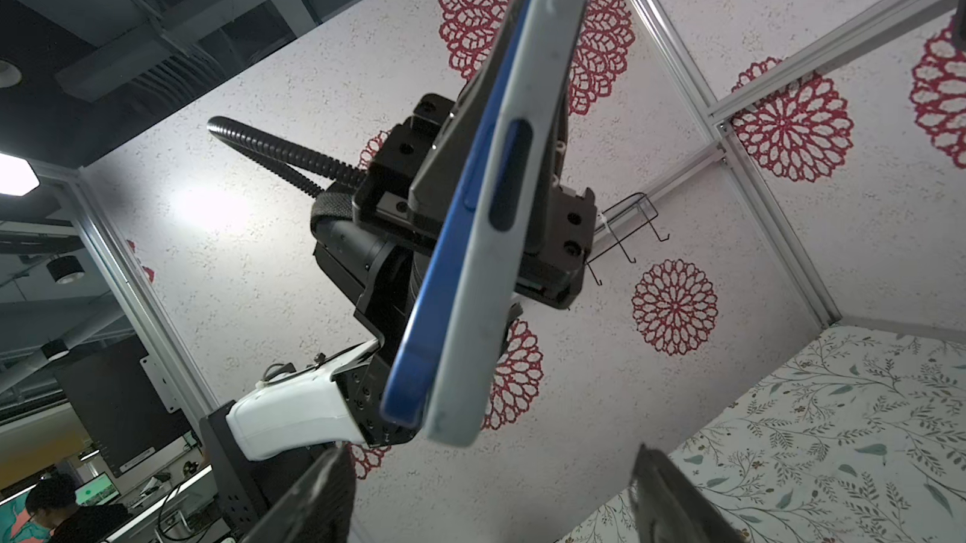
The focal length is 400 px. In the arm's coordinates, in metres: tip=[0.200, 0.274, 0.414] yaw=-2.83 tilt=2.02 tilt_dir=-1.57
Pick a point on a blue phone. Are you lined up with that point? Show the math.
Blue phone: pixel (453, 241)
Going straight down, the gripper lands: below the image
Offset right in the image ≈ 0.019 m
Offset up in the image ≈ -0.019 m (measured parallel to the ground, though from here the point appears above the landing spot)
Image right, in the arm's axes = (cos(yaw), sin(yaw)) = (cos(-2.83), sin(-2.83)) = (-0.952, -0.307)
Image up, in the arm's axes = (-sin(yaw), cos(yaw)) = (0.307, -0.952)
Move = offset right * image right + offset up * image up = 0.019 * (-0.952, -0.307) + (-0.019) * (0.307, -0.952) = (-0.024, 0.012) m
Goal = tip + move = (0.200, 0.274) + (-0.024, 0.012) = (0.176, 0.286) m
Length of the move = sqrt((-0.024)^2 + 0.012^2) = 0.027 m
Lined up (within 0.02 m)? 0.027 >= 0.02, so no
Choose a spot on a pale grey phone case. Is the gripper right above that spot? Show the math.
Pale grey phone case: pixel (507, 279)
Going straight down, the gripper lands: below the image
Offset right in the image ≈ 0.025 m
Offset up in the image ≈ -0.018 m (measured parallel to the ground, though from here the point appears above the landing spot)
Image right, in the arm's axes = (cos(yaw), sin(yaw)) = (cos(-2.83), sin(-2.83)) = (-0.952, -0.307)
Image up, in the arm's axes = (-sin(yaw), cos(yaw)) = (0.307, -0.952)
Move = offset right * image right + offset up * image up = 0.025 * (-0.952, -0.307) + (-0.018) * (0.307, -0.952) = (-0.029, 0.009) m
Goal = tip + move = (0.200, 0.274) + (-0.029, 0.009) = (0.171, 0.283) m
Length of the move = sqrt((-0.029)^2 + 0.009^2) = 0.030 m
Lined up (within 0.02 m)? 0.030 >= 0.02, so no
